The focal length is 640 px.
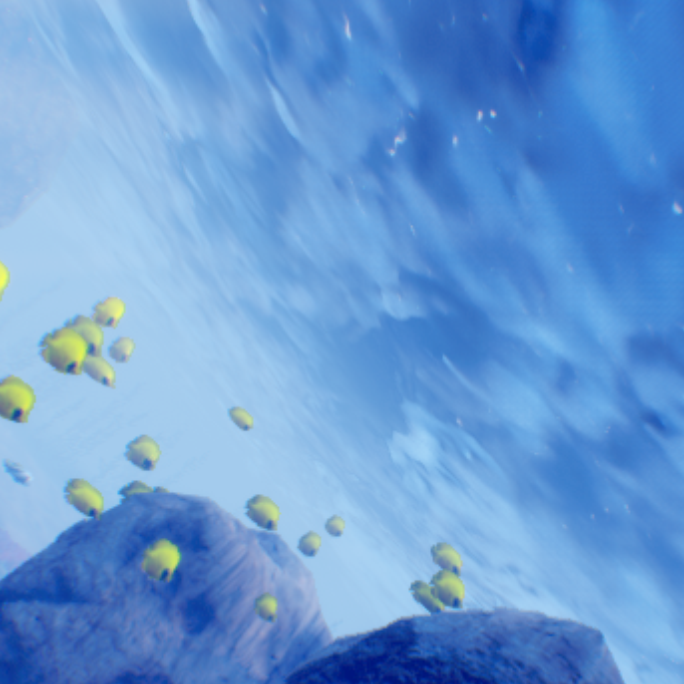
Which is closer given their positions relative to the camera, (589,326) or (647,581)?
(589,326)

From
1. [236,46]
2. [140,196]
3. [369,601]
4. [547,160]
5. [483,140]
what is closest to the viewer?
[547,160]

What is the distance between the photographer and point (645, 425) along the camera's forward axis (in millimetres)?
10442

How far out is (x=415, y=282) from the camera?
14488 mm

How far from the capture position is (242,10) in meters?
14.1

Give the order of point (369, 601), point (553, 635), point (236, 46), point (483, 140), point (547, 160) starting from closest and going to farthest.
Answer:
point (553, 635) < point (547, 160) < point (483, 140) < point (236, 46) < point (369, 601)

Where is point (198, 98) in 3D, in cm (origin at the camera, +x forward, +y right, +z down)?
(1885, -367, -627)

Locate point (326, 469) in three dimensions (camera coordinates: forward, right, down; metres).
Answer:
(37.75, -0.84, 7.78)

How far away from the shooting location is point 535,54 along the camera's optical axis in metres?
8.39

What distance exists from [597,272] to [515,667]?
6.12 m

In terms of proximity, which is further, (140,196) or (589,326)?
(140,196)

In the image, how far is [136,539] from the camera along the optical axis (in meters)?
8.80

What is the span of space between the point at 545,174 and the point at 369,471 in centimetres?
2146

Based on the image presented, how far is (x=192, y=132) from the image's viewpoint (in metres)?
20.9

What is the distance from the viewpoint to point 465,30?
30.2 ft

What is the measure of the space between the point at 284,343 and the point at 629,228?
65.7 feet

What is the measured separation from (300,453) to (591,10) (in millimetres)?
36473

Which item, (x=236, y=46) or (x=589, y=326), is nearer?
(x=589, y=326)

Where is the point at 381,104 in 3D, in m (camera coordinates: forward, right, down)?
(11.80, 0.77, -3.97)

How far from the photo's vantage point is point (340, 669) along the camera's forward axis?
6.53m

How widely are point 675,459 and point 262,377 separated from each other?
1090 inches

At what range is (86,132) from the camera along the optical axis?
33.5 metres

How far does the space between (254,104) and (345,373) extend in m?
9.65
